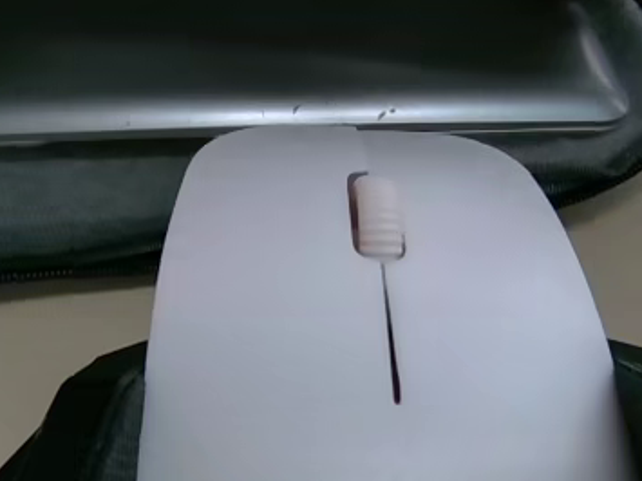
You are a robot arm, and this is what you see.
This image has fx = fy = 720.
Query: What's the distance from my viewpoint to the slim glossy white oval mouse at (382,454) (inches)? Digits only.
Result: 3.0
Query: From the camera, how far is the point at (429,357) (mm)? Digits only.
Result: 83
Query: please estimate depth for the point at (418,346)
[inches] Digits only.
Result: 3.3
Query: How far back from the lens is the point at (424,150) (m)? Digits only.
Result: 0.108
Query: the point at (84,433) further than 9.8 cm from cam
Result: No.
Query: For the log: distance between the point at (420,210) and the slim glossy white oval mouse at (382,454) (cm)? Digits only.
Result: 3.5
